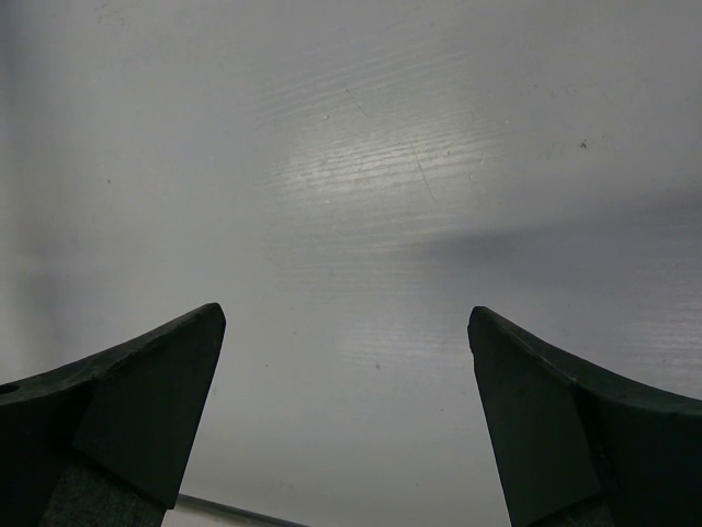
Okay, the surface at <56, 144> versus the surface at <225, 172>: which one's closer to the camera? -> The surface at <225, 172>
Compute the depth of the surface at <217, 499> in camera coordinates. Answer in centimeters. -> 36 centimetres
How far are the surface at <56, 144> and the surface at <675, 66> from each other (centimeters)? -> 40 centimetres
